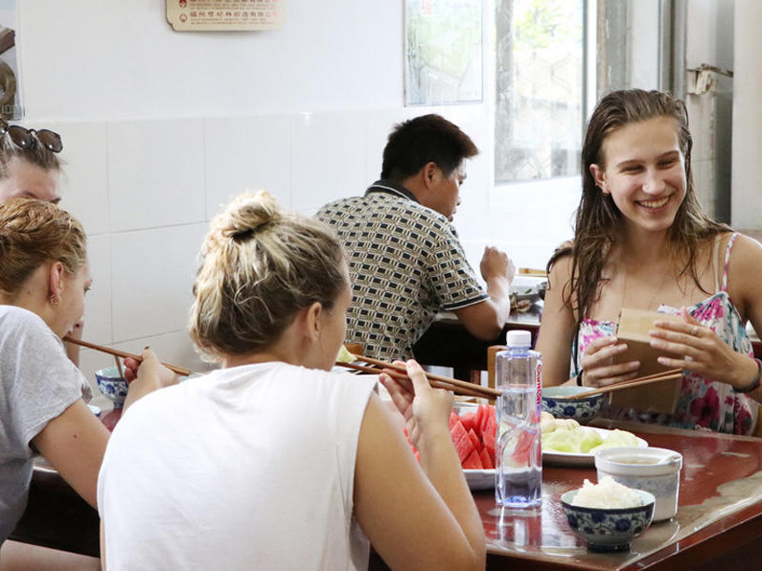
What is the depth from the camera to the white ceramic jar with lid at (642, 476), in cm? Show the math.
Opposite edges: (595, 465), (682, 465)
Physical size parallel to the image plane ≈ 13.2 cm
Size in pixels = 682 − 595 = 87 px
Focal length ≈ 1150 px
Depth = focal length × physical size ÷ size in pixels = 1150 × 13.2 ÷ 87 = 174.5 cm
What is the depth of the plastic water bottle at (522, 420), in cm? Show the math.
Opposite edges: (519, 330), (519, 508)
Physical size parallel to the image plane ≈ 28.6 cm
Size in pixels = 508 − 330 = 178 px
Depth = focal length × physical size ÷ size in pixels = 1150 × 28.6 ÷ 178 = 184.8 cm
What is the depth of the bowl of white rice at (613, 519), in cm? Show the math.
Opposite edges: (562, 511), (654, 511)
Physical size parallel to the image plane ≈ 12.9 cm
Size in pixels = 654 − 562 = 92 px
Depth = focal length × physical size ÷ size in pixels = 1150 × 12.9 ÷ 92 = 161.2 cm
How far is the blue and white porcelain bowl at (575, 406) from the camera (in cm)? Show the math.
Opposite edges: (542, 394), (606, 403)
Physical size parallel to the image plane ≈ 13.0 cm
Size in pixels = √((606 − 542)² + (403 − 394)²) = 65 px
Depth = focal length × physical size ÷ size in pixels = 1150 × 13.0 ÷ 65 = 230.0 cm
